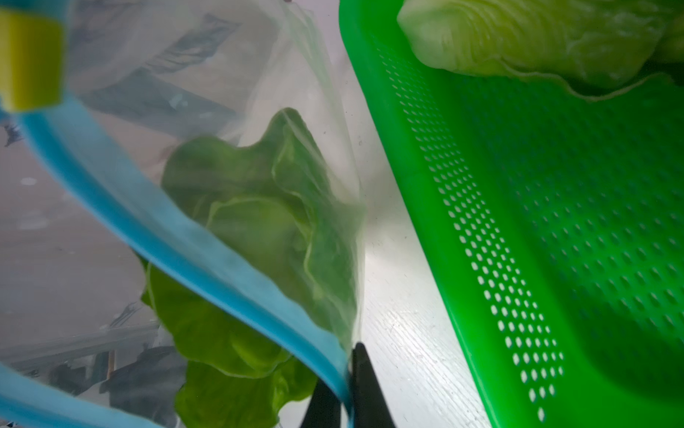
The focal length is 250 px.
Q1. Give the depth of pixel (579, 56) relative to the camera. (in centimeters) Tell me briefly.
A1. Pixel (579, 56) sits about 12.0 centimeters away.

Q2. Give the depth of pixel (416, 219) relative to the camera. (in centimeters) Tell me briefly.
A2. Pixel (416, 219) sits about 14.3 centimeters away.

Q3. Give the depth of pixel (437, 260) relative to the camera. (in centimeters) Tell me briefly.
A3. Pixel (437, 260) sits about 13.3 centimeters away.

